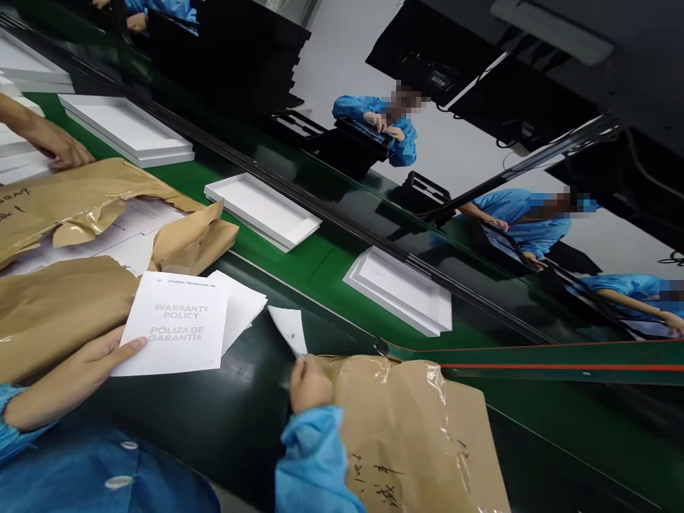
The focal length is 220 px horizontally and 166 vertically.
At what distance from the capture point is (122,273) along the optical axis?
0.831ft

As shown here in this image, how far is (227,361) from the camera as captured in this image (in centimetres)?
37.7

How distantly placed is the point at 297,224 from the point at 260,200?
0.146m

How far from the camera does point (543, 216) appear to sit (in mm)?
1713

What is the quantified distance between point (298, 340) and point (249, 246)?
1.108 ft

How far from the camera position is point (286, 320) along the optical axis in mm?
451

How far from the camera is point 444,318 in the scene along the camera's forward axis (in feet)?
2.404

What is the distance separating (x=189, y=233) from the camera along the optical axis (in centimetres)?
28.0

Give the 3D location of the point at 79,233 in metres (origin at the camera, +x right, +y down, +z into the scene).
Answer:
(-0.354, -0.042, 0.215)

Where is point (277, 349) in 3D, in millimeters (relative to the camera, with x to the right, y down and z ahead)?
(-132, 254, 447)

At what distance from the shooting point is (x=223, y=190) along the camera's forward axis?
21.45 inches

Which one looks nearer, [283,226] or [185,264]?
[185,264]

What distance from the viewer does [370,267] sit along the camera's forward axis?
0.710 m

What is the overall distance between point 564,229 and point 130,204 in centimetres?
223.6

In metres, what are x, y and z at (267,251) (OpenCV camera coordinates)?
(-0.211, -0.018, 0.609)

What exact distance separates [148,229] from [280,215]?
13.26 inches

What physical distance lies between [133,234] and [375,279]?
0.596m

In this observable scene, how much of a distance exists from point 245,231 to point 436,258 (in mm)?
1680

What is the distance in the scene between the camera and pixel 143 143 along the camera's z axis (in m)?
0.450
